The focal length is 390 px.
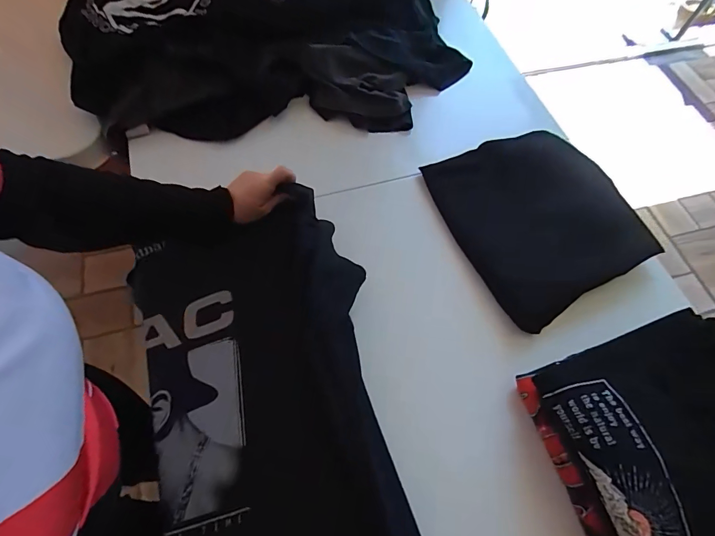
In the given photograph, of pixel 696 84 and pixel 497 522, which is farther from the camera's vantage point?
pixel 696 84

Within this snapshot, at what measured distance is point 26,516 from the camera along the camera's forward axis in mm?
188

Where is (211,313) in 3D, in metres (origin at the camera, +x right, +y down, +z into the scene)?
(-0.191, 0.060, 0.516)

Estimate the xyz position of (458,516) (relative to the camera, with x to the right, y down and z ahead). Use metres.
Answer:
(0.123, 0.304, 0.482)

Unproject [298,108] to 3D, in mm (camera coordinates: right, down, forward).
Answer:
(-108, -294, 725)

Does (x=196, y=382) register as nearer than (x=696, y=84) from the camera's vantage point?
Yes

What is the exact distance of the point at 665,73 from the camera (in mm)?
2002

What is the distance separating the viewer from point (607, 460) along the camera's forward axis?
401 mm

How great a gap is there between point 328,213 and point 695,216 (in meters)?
1.756

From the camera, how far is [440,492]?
0.496 m

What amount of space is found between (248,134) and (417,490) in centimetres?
61.3

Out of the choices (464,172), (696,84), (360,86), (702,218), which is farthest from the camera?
(696,84)

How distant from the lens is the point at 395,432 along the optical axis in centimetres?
52.3

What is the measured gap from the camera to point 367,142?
2.284 ft

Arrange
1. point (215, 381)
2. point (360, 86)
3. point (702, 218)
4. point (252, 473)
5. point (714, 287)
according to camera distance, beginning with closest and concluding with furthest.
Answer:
point (252, 473) < point (215, 381) < point (360, 86) < point (714, 287) < point (702, 218)

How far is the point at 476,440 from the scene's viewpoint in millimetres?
503

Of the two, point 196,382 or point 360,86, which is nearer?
point 196,382

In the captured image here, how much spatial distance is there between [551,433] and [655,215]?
1574 millimetres

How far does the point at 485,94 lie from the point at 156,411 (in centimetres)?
80.6

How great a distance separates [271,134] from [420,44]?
346 millimetres

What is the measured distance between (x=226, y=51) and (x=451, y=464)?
2.441 ft

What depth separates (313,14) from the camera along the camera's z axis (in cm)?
72.9

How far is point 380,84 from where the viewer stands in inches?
27.26
